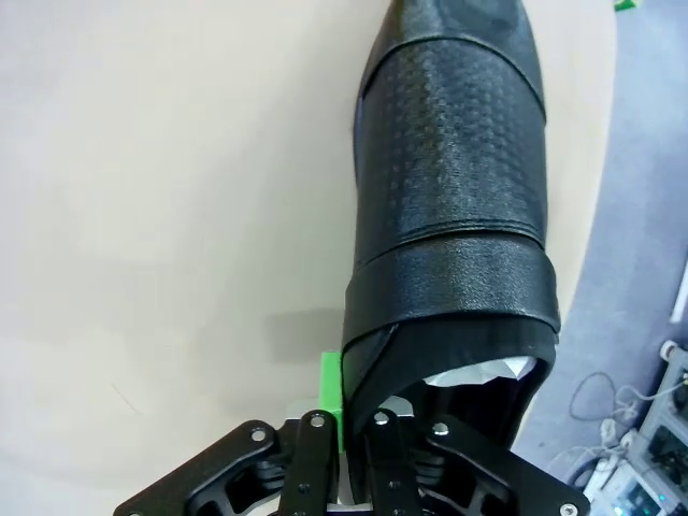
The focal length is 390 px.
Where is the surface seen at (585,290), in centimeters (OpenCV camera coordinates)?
(87.3, 9.2, 122.5)

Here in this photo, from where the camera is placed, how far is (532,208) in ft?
0.375

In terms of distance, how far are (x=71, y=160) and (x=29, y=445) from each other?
0.230m

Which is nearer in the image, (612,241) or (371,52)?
(371,52)

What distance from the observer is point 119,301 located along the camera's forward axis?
186 millimetres

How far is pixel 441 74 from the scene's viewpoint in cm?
11.9

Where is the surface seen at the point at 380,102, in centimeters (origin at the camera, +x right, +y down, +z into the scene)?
(1.3, -5.7, 12.9)

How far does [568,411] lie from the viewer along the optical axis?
53.80 inches

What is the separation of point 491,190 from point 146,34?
17.1cm

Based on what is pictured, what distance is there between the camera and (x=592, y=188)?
188mm

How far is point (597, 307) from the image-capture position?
1.249m

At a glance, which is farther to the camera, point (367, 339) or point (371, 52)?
point (371, 52)

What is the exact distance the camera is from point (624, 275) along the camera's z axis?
122.6cm

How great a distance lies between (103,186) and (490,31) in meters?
0.191

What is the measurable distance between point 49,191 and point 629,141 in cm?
155.7

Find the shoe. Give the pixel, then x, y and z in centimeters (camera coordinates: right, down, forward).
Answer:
[452, 215], at (3.0, -1.4, 10.6)

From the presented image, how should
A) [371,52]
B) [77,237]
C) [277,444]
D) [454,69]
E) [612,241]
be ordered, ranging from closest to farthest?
1. [277,444]
2. [454,69]
3. [371,52]
4. [77,237]
5. [612,241]

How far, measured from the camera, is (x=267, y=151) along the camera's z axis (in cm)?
17.1
